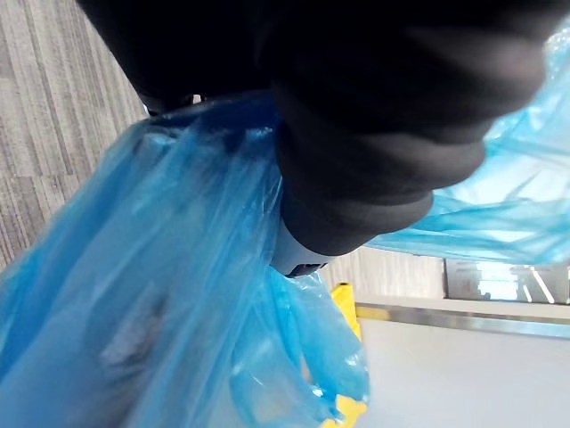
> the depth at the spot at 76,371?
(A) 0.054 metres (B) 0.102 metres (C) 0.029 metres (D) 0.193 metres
B
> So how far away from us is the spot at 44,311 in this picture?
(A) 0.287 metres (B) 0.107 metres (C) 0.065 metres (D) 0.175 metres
B
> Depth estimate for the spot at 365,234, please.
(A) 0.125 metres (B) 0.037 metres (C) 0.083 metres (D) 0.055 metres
C
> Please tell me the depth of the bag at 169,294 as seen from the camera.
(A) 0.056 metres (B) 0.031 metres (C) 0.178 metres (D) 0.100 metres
D
